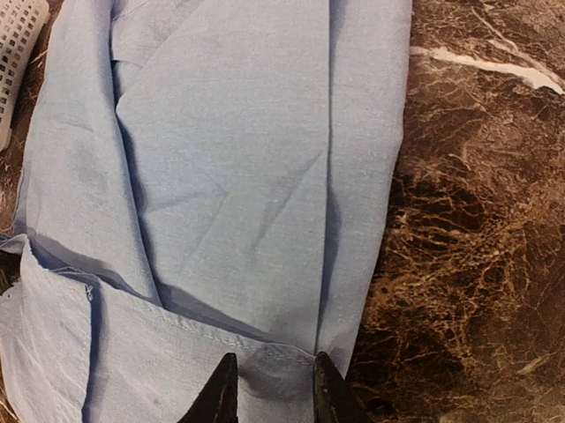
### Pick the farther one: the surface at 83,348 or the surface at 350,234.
surface at 83,348

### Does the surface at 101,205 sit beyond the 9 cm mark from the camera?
yes

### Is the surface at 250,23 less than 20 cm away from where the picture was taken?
yes

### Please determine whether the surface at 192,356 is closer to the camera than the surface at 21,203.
yes

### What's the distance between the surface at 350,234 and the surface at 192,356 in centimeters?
7.4

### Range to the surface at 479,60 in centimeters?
8.9

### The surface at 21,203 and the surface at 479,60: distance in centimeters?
29.7

